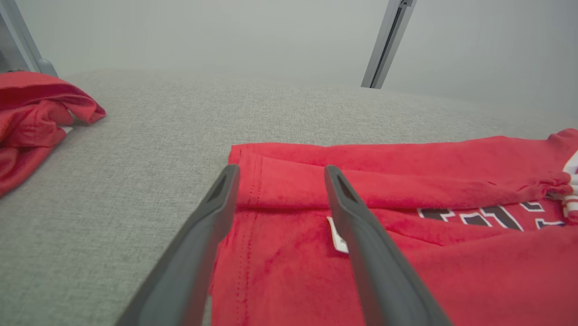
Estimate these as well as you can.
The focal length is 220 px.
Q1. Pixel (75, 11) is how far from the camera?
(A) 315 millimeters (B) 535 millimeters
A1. B

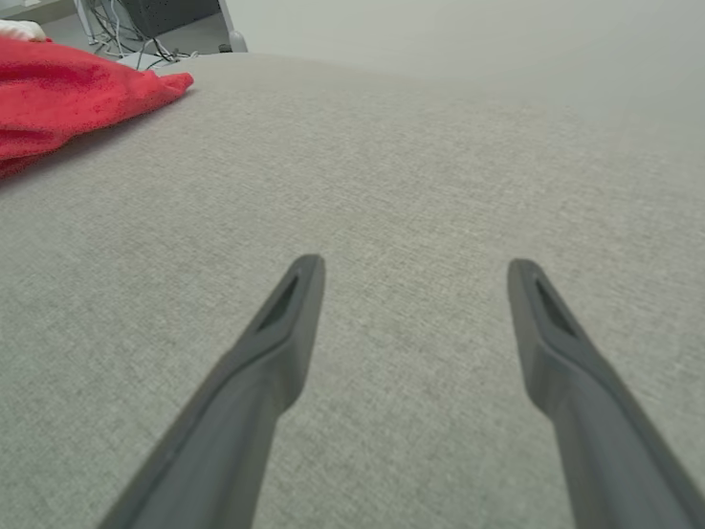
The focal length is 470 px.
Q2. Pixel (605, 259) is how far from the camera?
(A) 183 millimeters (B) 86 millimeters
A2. A

